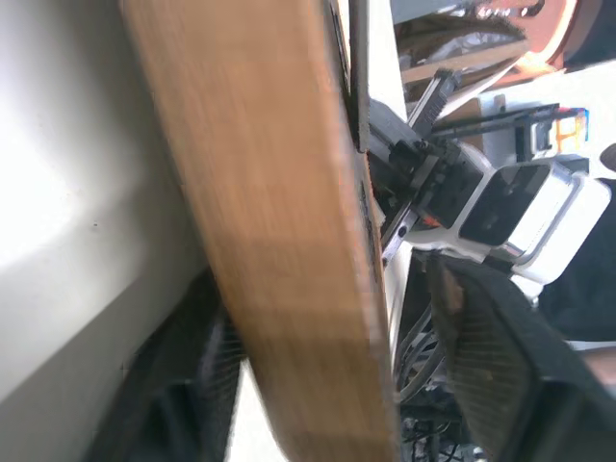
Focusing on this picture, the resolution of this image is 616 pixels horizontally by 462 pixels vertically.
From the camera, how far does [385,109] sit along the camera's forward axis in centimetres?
19.3

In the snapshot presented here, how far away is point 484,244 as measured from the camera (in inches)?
6.41

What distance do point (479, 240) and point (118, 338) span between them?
0.492 ft

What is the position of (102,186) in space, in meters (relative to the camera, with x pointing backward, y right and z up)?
(-0.070, -0.038, 0.008)

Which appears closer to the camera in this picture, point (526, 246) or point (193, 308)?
point (193, 308)

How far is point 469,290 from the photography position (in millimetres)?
75

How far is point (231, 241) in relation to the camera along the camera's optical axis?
0.061 m

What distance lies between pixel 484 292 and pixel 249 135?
5.2 centimetres

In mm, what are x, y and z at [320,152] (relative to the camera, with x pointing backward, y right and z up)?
(-55, 2, 12)

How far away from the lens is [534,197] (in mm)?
147

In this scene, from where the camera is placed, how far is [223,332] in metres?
0.067

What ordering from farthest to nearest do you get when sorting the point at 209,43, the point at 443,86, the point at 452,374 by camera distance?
the point at 443,86 → the point at 452,374 → the point at 209,43

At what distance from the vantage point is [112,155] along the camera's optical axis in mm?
72

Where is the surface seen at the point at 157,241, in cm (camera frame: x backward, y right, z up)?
(-7.8, -3.1, -0.2)

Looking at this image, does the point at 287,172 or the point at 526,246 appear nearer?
the point at 287,172

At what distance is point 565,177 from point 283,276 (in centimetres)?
13.5

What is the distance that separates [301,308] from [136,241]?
1.43 inches

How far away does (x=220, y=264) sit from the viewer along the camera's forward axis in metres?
0.064

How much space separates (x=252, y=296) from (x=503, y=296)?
0.151ft

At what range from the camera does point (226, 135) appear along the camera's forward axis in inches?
2.23

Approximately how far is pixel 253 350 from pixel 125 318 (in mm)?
25

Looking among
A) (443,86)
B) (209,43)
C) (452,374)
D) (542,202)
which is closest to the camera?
(209,43)
